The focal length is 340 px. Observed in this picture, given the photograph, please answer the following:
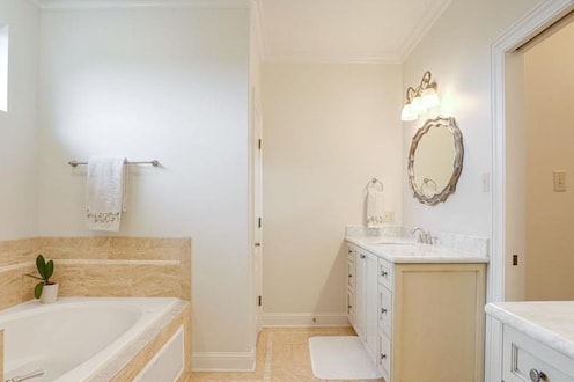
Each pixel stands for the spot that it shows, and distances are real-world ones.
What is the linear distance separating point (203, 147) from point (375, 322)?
166cm

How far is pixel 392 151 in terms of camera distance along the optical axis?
324 centimetres

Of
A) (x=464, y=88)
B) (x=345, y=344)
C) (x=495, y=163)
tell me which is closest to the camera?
(x=495, y=163)

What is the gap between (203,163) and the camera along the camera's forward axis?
238 centimetres

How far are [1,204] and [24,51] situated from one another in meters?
1.04

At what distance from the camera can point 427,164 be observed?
104 inches

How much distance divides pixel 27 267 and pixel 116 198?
747mm

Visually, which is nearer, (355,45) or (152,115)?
(152,115)

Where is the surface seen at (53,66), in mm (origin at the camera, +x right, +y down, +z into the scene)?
(-1630, -865, 2454)

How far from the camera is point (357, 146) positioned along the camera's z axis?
326 cm

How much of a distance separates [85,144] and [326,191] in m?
2.00

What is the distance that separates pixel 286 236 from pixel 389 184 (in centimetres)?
110

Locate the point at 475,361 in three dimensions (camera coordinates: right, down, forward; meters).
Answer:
(1.06, 0.96, 1.84)

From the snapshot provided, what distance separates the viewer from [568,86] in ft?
6.97

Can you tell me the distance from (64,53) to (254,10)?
1365mm

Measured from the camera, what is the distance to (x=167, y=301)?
227cm

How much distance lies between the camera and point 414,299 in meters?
1.86

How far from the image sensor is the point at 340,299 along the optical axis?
318 centimetres

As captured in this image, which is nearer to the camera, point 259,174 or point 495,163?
point 495,163

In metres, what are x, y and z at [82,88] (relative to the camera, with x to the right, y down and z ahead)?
(-1.43, -0.71, 2.44)

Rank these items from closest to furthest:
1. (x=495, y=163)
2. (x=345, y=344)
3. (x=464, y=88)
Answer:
(x=495, y=163) → (x=464, y=88) → (x=345, y=344)

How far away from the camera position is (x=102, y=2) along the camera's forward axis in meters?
2.45
